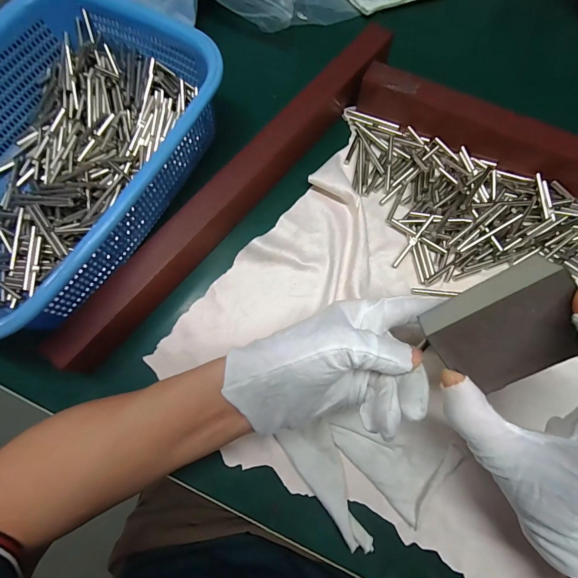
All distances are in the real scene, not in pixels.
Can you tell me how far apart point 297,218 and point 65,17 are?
0.279m

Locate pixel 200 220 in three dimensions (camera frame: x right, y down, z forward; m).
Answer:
(-0.070, -0.054, 0.249)

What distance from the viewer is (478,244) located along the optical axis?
0.867ft

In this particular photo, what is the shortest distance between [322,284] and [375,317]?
77 mm

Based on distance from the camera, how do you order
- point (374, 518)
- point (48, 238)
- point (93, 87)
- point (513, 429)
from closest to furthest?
point (513, 429)
point (374, 518)
point (48, 238)
point (93, 87)

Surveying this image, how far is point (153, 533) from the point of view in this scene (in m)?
0.360

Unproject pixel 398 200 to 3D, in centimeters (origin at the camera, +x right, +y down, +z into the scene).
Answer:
(9.9, -8.1, 28.8)

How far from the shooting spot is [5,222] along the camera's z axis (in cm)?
27.4

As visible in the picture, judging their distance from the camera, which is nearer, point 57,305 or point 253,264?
point 57,305

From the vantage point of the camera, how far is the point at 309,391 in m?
0.175

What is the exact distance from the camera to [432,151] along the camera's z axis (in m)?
0.288

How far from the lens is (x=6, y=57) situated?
0.905ft

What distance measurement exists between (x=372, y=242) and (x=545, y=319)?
0.485 ft

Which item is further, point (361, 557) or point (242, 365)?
point (361, 557)

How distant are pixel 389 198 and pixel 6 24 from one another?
0.361 m

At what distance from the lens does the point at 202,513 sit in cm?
36.4

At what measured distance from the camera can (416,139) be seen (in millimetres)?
291

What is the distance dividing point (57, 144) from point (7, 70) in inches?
2.72

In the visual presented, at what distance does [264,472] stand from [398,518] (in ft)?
0.319

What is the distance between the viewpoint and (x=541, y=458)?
0.484 ft

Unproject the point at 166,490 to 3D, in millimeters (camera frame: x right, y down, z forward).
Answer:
(-148, 244, 383)

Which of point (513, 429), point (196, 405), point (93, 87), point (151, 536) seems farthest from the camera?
point (151, 536)

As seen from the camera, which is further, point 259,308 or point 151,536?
point 151,536
